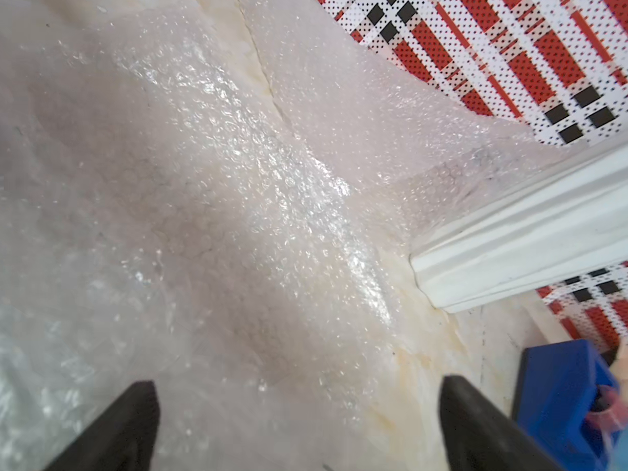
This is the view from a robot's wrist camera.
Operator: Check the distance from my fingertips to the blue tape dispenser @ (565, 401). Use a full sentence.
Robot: From the end effector fingertips to the blue tape dispenser @ (565, 401) it is 359 mm.
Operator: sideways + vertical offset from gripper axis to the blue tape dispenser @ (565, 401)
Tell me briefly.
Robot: Go 253 mm right and 202 mm down.
